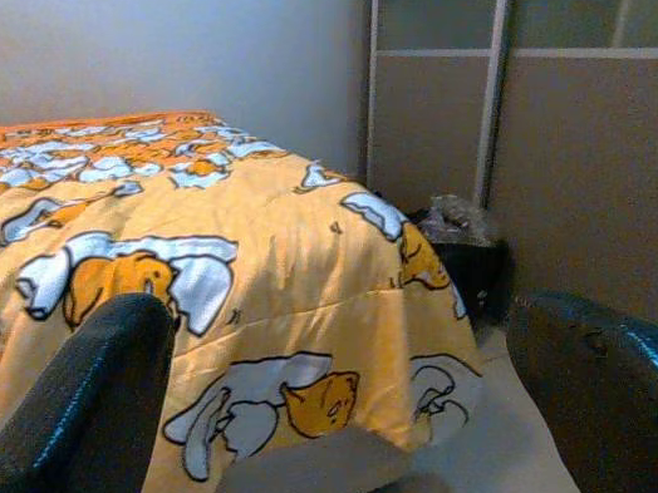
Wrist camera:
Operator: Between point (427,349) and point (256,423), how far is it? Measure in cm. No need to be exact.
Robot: 32 cm.
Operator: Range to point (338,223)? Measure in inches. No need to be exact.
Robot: 31 in.
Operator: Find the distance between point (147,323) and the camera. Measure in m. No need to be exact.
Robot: 0.08 m.
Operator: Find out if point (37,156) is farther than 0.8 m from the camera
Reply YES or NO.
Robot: YES.
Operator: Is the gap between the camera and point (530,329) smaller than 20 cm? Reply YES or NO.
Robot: YES.
